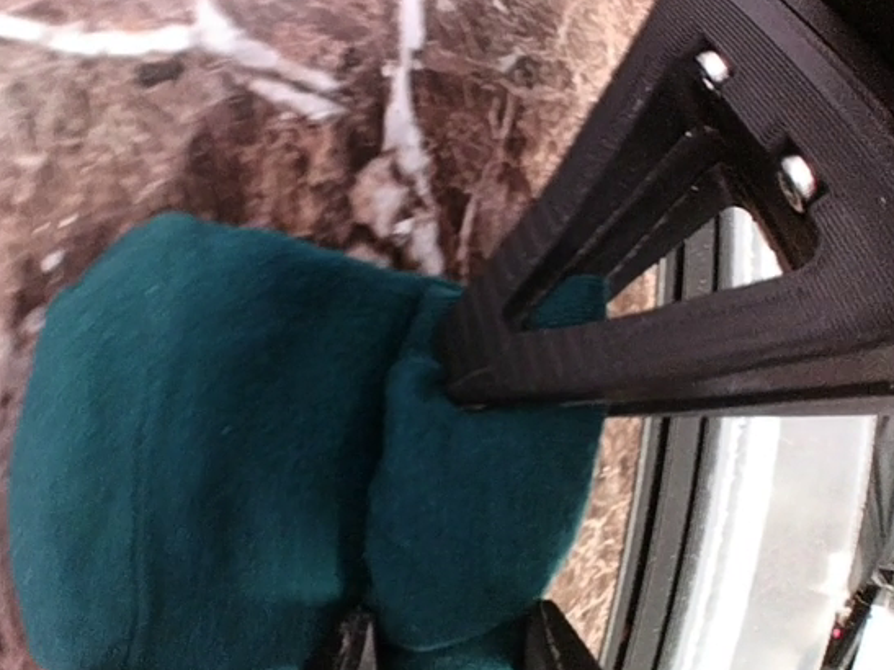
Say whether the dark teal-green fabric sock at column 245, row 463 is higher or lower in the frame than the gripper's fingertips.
In the frame, the dark teal-green fabric sock at column 245, row 463 appears higher than the gripper's fingertips.
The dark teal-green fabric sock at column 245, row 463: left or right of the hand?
That's left.
